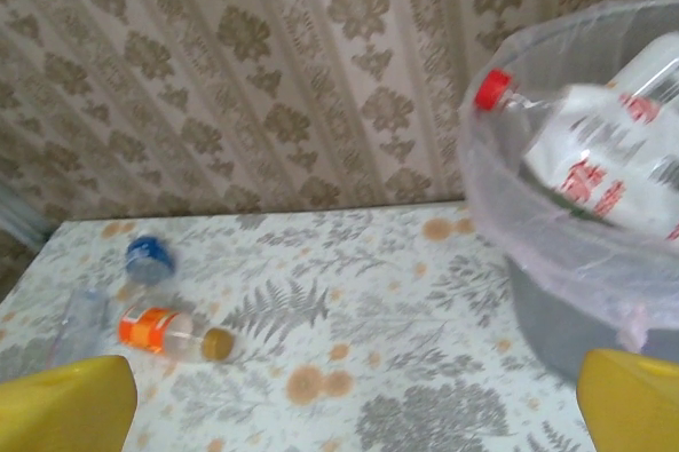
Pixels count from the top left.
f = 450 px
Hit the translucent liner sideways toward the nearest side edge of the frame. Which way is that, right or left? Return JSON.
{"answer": "right"}
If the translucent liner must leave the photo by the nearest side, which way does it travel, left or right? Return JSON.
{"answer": "right"}
